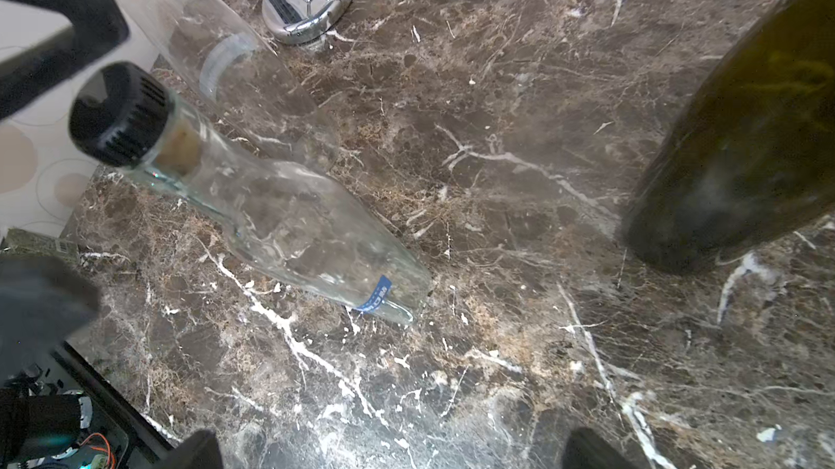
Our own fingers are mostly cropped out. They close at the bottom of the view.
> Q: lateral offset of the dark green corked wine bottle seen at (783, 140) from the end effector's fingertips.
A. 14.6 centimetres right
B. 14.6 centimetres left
A
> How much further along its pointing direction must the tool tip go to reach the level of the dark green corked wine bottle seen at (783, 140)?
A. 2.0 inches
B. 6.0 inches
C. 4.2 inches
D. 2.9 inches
D
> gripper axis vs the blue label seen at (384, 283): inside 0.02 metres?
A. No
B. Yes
A
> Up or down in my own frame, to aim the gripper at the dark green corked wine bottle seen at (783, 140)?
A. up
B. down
A
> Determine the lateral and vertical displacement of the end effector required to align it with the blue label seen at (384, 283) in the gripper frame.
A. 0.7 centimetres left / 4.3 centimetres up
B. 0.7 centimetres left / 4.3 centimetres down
B
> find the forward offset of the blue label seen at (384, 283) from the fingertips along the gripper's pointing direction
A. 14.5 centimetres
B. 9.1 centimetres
A
